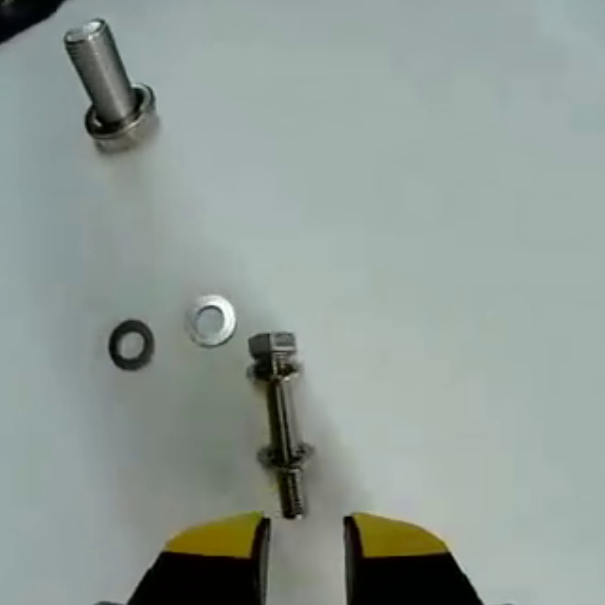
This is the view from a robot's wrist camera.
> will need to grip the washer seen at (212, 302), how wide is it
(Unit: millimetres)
about 20 mm
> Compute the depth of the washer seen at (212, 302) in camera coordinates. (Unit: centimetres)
about 15.3 cm
